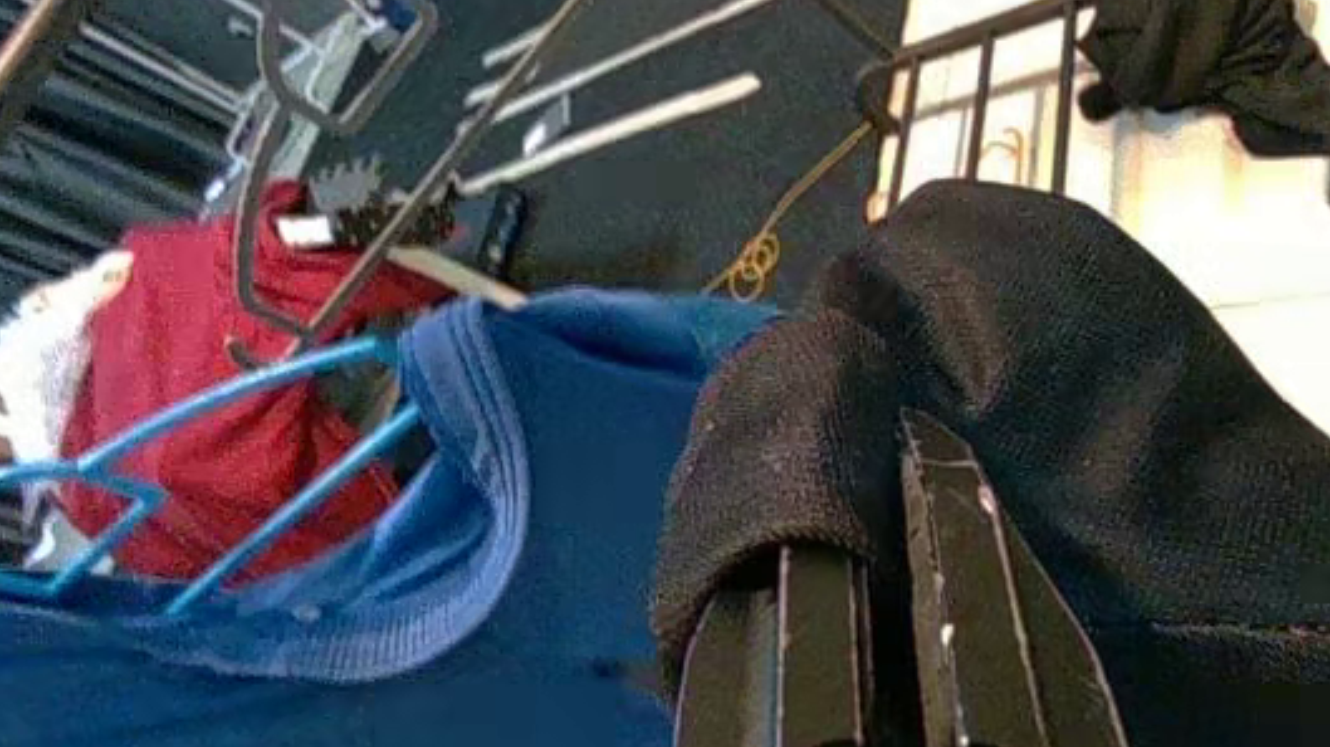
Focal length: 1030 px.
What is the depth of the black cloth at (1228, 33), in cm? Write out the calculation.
True size ≈ 20.9 cm
Edges: (1098, 6), (1319, 53)
Size in pixels = √((1319 − 1098)² + (53 − 6)²) = 226 px
Depth = focal length × true size ÷ size in pixels = 1030 × 20.9 ÷ 226 = 95.3 cm
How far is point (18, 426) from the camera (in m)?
1.61
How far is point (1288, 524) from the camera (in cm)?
11.6
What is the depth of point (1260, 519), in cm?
11.6
